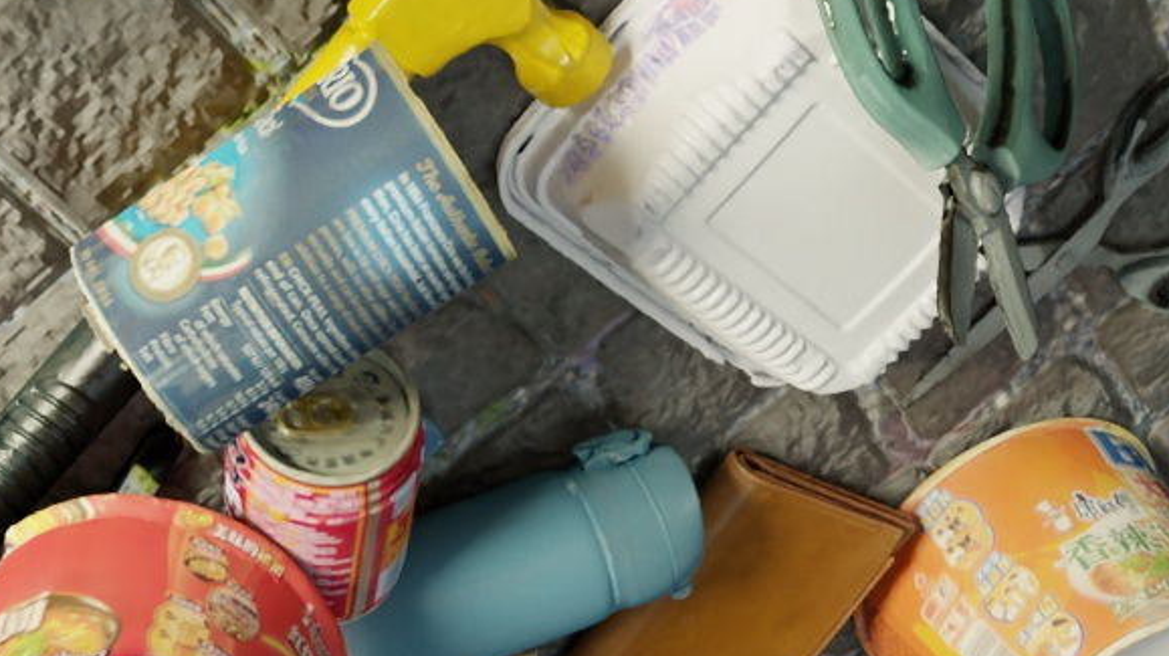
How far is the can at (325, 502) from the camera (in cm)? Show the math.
Endpoints: (230, 513), (416, 388)
True span ≈ 7.7 cm
Apparent span = √((416 − 230)² + (513 − 388)²) = 224 px
Focal length ≈ 1850 px
Depth = focal length × true span ÷ apparent span = 1850 × 7.7 ÷ 224 = 63.6 cm
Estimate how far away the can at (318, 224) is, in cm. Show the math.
Endpoints: (118, 359), (448, 139)
True span ≈ 11.6 cm
Apparent span = √((448 − 118)² + (359 − 139)²) = 397 px
Depth = focal length × true span ÷ apparent span = 1850 × 11.6 ÷ 397 = 54.1 cm
